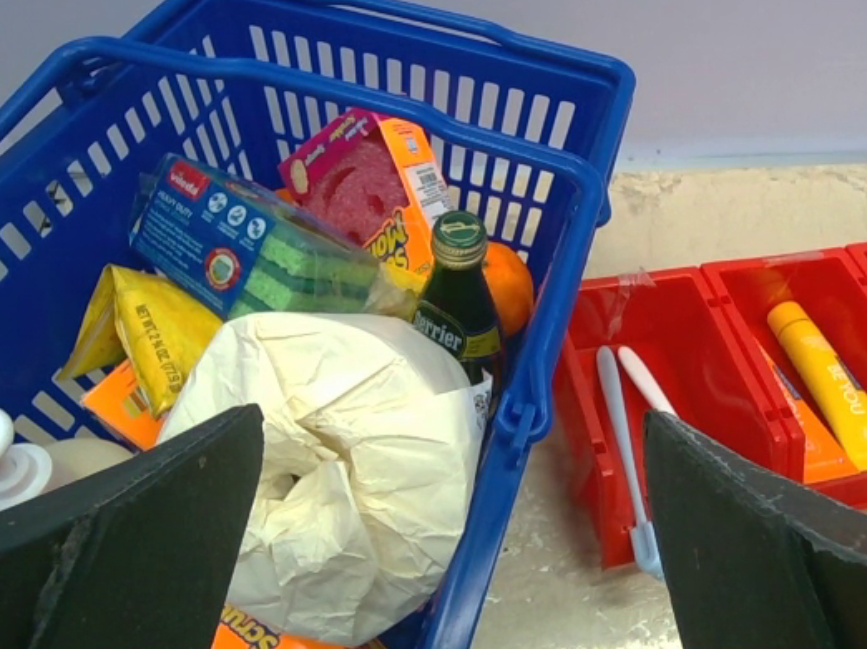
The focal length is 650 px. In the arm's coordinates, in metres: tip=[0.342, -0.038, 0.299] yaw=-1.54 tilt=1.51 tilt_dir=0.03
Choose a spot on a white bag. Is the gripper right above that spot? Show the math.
White bag: pixel (372, 414)
Going straight down, the gripper lands at: (448, 548)
Gap right in the image ≈ -0.027 m
Gap up in the image ≈ 0.038 m
Image right, in the arm's axes = (cos(yaw), sin(yaw)) = (cos(-1.54), sin(-1.54)) = (0.031, -1.000)
Image up, in the arm's axes = (-sin(yaw), cos(yaw)) = (1.000, 0.031)
Move = gap right × image right + gap up × image up = -0.027 × (0.031, -1.000) + 0.038 × (1.000, 0.031) = (0.037, 0.028) m
Goal = tip + move = (0.342, -0.038) + (0.037, 0.028) = (0.379, -0.010) m
Length of the move = √(0.037² + 0.028²) = 0.046 m
Lined up (within 0.02 m)? 0.046 ≥ 0.02, so no
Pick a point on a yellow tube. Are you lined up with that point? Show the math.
Yellow tube: pixel (861, 425)
Going straight down, the gripper lands at: (448, 548)
Gap right in the image ≈ 0.274 m
Gap up in the image ≈ 0.138 m
Image right, in the arm's axes = (cos(yaw), sin(yaw)) = (cos(-1.54), sin(-1.54)) = (0.031, -1.000)
Image up, in the arm's axes = (-sin(yaw), cos(yaw)) = (1.000, 0.031)
Move = gap right × image right + gap up × image up = 0.274 × (0.031, -1.000) + 0.138 × (1.000, 0.031) = (0.146, -0.270) m
Goal = tip + move = (0.342, -0.038) + (0.146, -0.270) = (0.488, -0.308) m
Length of the move = √(0.146² + (-0.270)²) = 0.307 m
Lined up (within 0.02 m)? 0.307 ≥ 0.02, so no
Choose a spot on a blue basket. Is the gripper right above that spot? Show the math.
Blue basket: pixel (34, 226)
Going straight down, the gripper lands at: (448, 548)
Gap right in the image ≈ -0.217 m
Gap up in the image ≈ 0.169 m
Image right, in the arm's axes = (cos(yaw), sin(yaw)) = (cos(-1.54), sin(-1.54)) = (0.031, -1.000)
Image up, in the arm's axes = (-sin(yaw), cos(yaw)) = (1.000, 0.031)
Move = gap right × image right + gap up × image up = -0.217 × (0.031, -1.000) + 0.169 × (1.000, 0.031) = (0.162, 0.222) m
Goal = tip + move = (0.342, -0.038) + (0.162, 0.222) = (0.504, 0.184) m
Length of the move = √(0.162² + 0.222²) = 0.275 m
Lined up (within 0.02 m)? 0.275 ≥ 0.02, so no
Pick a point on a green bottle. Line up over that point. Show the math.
Green bottle: pixel (454, 317)
Going straight down, the gripper lands at: (448, 548)
Gap right in the image ≈ -0.001 m
Gap up in the image ≈ 0.143 m
Image right, in the arm's axes = (cos(yaw), sin(yaw)) = (cos(-1.54), sin(-1.54)) = (0.031, -1.000)
Image up, in the arm's axes = (-sin(yaw), cos(yaw)) = (1.000, 0.031)
Move = gap right × image right + gap up × image up = -0.001 × (0.031, -1.000) + 0.143 × (1.000, 0.031) = (0.143, 0.005) m
Goal = tip + move = (0.342, -0.038) + (0.143, 0.005) = (0.485, -0.033) m
Length of the move = √(0.143² + 0.005²) = 0.143 m
Already lined up (within 0.02 m)? 0.143 ≥ 0.02, so no
